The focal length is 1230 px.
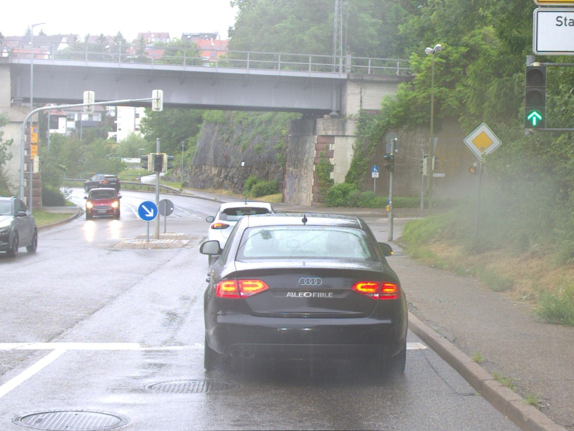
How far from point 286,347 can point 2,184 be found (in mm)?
52812

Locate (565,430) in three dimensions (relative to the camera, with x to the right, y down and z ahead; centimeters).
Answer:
(175, 134, 772)

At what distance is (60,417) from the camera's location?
857 cm

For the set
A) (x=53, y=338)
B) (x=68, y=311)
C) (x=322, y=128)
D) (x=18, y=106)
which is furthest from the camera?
(x=322, y=128)

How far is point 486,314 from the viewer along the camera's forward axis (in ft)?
51.9

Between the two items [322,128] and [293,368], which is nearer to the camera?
[293,368]

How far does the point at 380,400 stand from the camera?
9683mm

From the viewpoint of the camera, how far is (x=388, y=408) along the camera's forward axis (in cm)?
941

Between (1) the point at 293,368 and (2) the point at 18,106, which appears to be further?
(2) the point at 18,106

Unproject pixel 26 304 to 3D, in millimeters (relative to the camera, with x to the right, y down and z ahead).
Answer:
(-3749, 1268, 17665)

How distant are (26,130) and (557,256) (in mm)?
54129

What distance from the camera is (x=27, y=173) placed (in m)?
71.4

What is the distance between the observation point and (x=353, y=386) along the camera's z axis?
968 cm

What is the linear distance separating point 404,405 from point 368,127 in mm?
66587

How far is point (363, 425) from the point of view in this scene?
30.6ft

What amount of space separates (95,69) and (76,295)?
181ft

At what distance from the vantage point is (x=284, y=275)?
9668 mm

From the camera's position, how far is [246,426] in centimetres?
841

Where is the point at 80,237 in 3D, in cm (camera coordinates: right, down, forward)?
(-595, 64, 3549)

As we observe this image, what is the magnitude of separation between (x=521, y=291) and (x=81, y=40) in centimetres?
5495

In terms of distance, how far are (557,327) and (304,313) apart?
18.8 feet

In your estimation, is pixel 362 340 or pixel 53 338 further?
pixel 53 338

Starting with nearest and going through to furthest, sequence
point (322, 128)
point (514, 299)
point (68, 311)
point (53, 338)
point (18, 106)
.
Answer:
point (53, 338), point (68, 311), point (514, 299), point (18, 106), point (322, 128)
